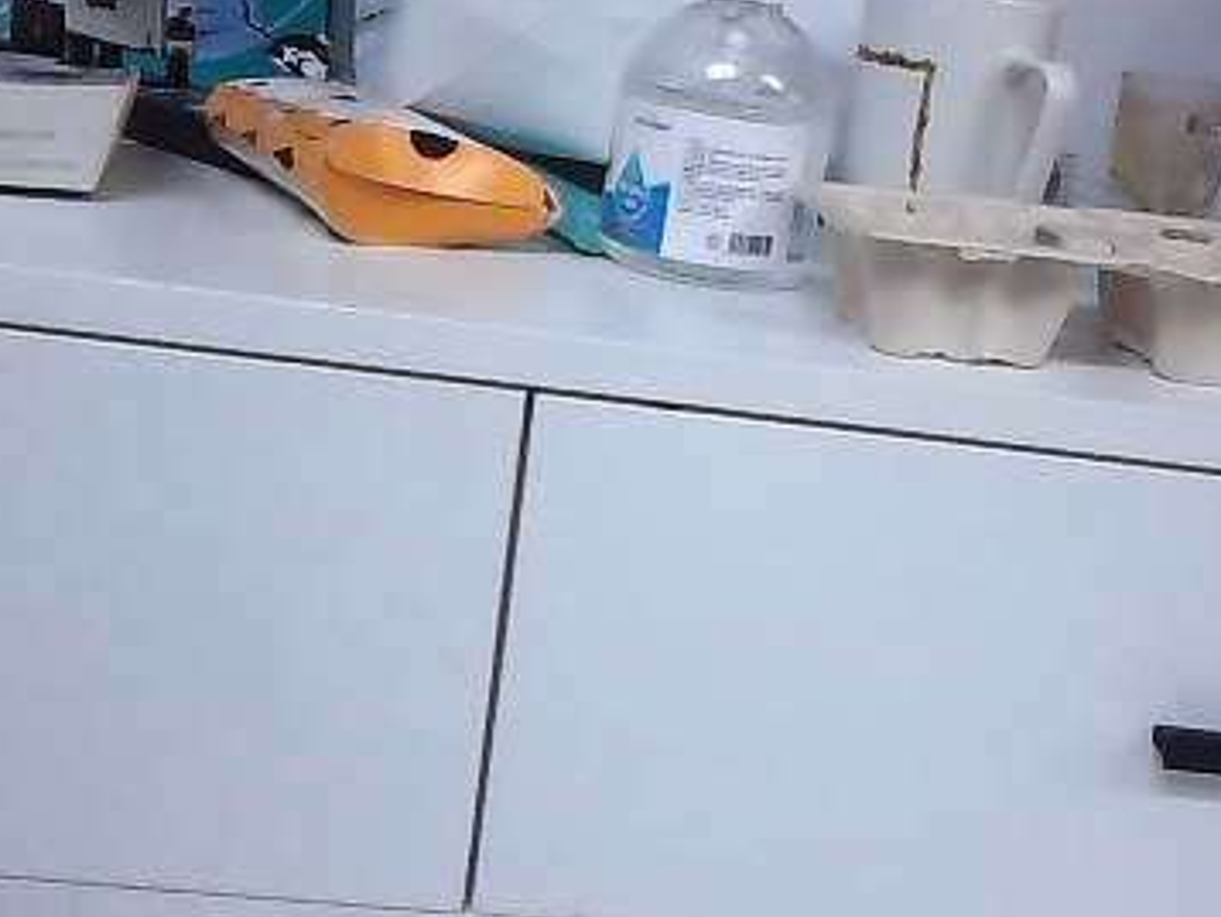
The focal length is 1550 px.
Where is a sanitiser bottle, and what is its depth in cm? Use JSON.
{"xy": [723, 131], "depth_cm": 56.6}
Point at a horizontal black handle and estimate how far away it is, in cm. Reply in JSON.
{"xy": [1185, 747], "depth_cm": 52.4}
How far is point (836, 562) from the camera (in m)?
0.509
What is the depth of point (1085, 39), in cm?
120.6
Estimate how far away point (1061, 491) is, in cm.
50.9
